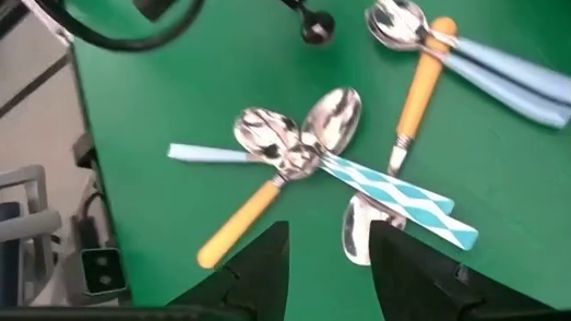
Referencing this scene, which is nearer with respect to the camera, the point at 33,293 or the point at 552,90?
the point at 552,90

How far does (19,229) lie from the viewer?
0.98 metres

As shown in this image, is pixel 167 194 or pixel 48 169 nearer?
pixel 167 194

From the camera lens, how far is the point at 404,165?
0.26 meters

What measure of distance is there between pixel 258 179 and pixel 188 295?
0.790 ft

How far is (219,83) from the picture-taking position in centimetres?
34.5

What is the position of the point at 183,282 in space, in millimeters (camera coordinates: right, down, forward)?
(-91, 109, 314)

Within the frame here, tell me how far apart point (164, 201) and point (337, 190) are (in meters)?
0.17

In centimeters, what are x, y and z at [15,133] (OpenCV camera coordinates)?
(-152.2, -14.9, 203.0)

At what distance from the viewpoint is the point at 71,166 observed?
1.74 metres

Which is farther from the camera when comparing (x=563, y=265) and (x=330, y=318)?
(x=330, y=318)

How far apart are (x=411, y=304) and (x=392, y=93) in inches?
8.65

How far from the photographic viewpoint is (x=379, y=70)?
27.9 cm

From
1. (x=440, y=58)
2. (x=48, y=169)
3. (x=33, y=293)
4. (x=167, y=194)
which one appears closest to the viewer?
(x=440, y=58)

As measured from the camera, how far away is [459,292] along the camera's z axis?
6.1 cm

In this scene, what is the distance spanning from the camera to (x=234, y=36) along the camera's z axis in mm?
350

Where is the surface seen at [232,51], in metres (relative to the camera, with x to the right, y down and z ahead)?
(-0.051, -0.104, 0.347)

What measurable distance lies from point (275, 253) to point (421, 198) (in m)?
0.18

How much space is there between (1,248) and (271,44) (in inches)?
41.40

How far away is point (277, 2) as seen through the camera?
33.6cm

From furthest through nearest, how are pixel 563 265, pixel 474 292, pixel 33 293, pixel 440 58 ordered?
pixel 33 293 → pixel 440 58 → pixel 563 265 → pixel 474 292

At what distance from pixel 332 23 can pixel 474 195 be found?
0.17 m

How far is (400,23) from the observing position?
26.3 centimetres
